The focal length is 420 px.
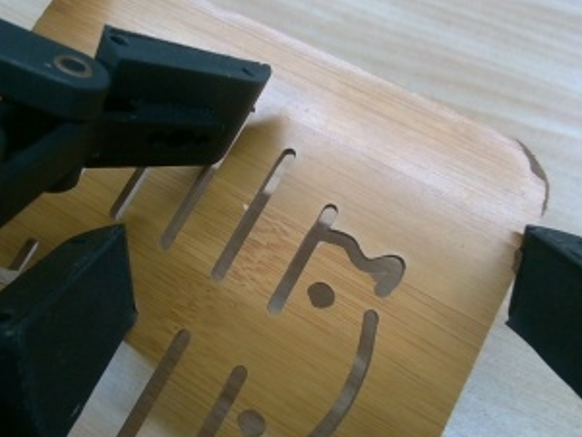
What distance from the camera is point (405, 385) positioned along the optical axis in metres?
0.080

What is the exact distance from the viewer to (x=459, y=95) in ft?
0.646

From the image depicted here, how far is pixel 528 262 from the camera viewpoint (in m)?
0.082

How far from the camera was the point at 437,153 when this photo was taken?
9.1 cm

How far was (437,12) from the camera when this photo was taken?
222 mm

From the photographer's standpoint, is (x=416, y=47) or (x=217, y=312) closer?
(x=217, y=312)

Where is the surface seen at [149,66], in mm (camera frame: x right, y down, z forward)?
(-21, -22, 61)

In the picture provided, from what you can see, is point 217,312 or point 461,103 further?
point 461,103

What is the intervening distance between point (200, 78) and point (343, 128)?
0.121 ft

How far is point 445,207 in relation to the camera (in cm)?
8.7

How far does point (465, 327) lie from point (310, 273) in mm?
32

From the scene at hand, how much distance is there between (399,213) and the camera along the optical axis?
0.088 meters

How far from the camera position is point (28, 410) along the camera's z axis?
54mm

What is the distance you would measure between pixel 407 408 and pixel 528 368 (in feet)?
0.295

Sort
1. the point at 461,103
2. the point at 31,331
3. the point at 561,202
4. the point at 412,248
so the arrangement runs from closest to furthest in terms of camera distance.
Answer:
the point at 31,331, the point at 412,248, the point at 561,202, the point at 461,103

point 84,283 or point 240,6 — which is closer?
point 84,283

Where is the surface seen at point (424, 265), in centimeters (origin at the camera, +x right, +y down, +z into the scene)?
(2.7, 0.9, 8.5)

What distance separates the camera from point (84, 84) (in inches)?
2.16

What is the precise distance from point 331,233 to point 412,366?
0.030m

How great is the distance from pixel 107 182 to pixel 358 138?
0.057 m

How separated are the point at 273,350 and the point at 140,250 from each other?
3.6cm

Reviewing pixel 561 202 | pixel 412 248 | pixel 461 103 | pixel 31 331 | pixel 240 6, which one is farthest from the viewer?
pixel 240 6

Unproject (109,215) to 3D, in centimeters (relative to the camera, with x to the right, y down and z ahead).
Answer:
(-4.0, -0.1, 9.2)
